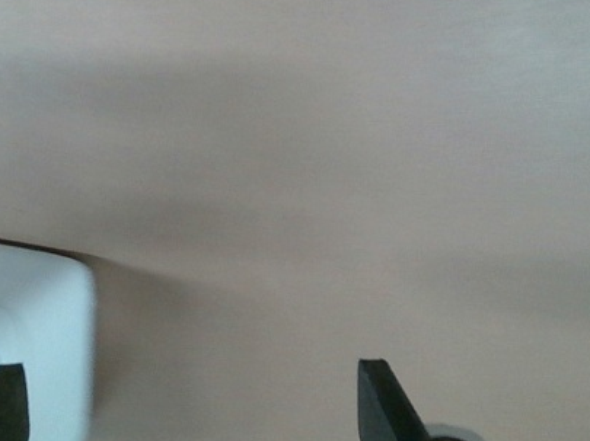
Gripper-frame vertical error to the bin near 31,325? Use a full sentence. For the arm to point straight at the bin near 31,325, its up/down shift in the gripper's frame is 3.7 cm down.
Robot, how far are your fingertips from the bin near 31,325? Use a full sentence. The bin near 31,325 is located 16.0 cm from the end effector's fingertips.
